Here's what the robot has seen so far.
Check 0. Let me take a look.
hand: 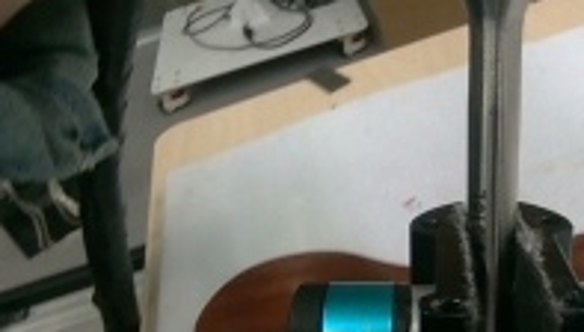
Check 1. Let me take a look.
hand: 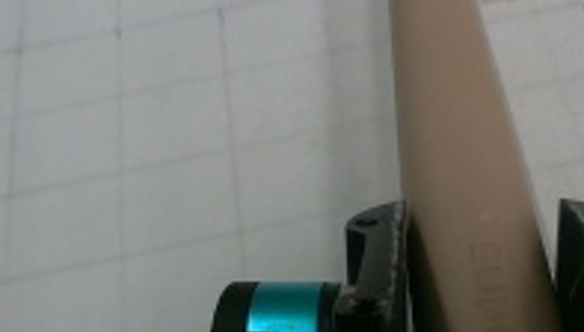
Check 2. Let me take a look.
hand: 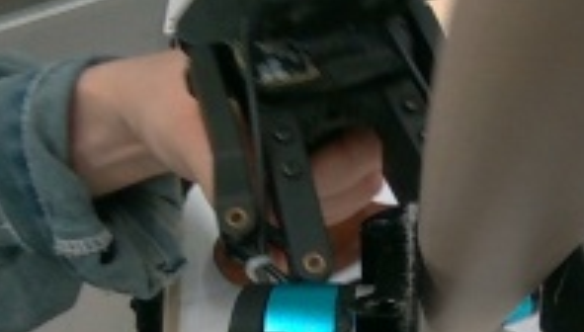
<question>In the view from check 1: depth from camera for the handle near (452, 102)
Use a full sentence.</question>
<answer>The distance between the lens and the handle near (452, 102) is 4.1 inches.</answer>
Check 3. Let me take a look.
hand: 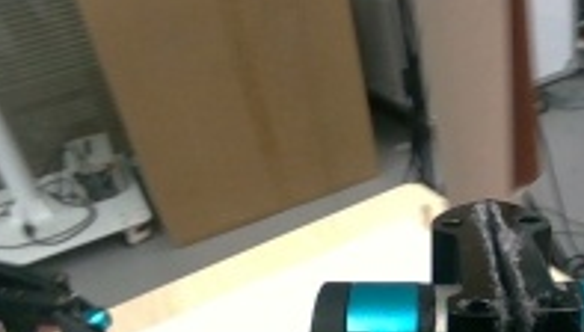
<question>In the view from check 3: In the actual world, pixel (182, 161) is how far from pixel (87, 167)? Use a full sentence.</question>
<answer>A string stretched from pixel (182, 161) to pixel (87, 167) would measure 18.9 inches.</answer>
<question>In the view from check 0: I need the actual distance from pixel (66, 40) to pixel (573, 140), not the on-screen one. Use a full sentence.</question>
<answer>The distance from pixel (66, 40) to pixel (573, 140) is 10.2 inches.</answer>
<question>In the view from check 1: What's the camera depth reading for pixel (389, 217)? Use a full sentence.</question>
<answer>The camera's distance to pixel (389, 217) comes out to 3.6 inches.</answer>
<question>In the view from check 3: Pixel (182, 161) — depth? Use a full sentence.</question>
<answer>Pixel (182, 161) is at a depth of 81.8 inches.</answer>
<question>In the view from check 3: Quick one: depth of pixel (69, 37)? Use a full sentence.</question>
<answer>The depth of pixel (69, 37) is 102.4 inches.</answer>
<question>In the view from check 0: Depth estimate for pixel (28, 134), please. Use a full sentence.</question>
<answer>Pixel (28, 134) appears at a camera distance of 9.4 inches.</answer>
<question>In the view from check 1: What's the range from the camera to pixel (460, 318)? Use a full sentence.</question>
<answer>The distance between the lens and pixel (460, 318) is 3.3 inches.</answer>
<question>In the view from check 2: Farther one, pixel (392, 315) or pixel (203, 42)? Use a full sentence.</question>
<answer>Measured from the camera, the farther of pixel (392, 315) and pixel (203, 42) is pixel (203, 42).</answer>
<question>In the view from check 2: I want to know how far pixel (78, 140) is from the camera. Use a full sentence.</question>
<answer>Measured from the camera, pixel (78, 140) is 11.7 inches away.</answer>
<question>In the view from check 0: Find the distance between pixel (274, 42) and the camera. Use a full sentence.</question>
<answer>The camera is separated from pixel (274, 42) by 80.1 inches.</answer>
